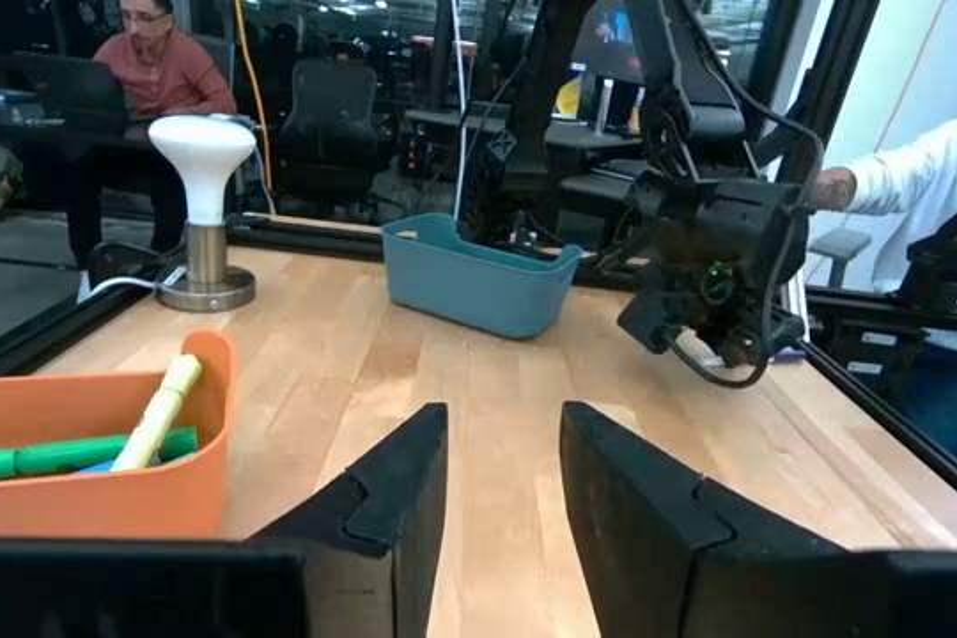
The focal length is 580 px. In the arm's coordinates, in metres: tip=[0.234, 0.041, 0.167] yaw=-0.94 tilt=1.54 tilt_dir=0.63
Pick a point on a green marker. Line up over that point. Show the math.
Green marker: at (41, 459)
Spot straight below the gripper: below the picture
Error right in the picture ≈ -0.235 m
Error up in the picture ≈ 0.184 m
Picture right, in the arm's axes = (cos(yaw), sin(yaw)) = (cos(-0.94), sin(-0.94)) = (0.590, -0.808)
Picture up, in the arm's axes = (-sin(yaw), cos(yaw)) = (0.808, 0.590)
Move = error right × picture right + error up × picture up = -0.235 × (0.590, -0.808) + 0.184 × (0.808, 0.590) = (0.010, 0.298) m
New position = tip + move = (0.234, 0.041) + (0.010, 0.298) = (0.244, 0.339) m
Distance to move = √(0.010² + 0.298²) = 0.298 m
Lined up already (within 0.02 m)? 0.298 ≥ 0.02, so no
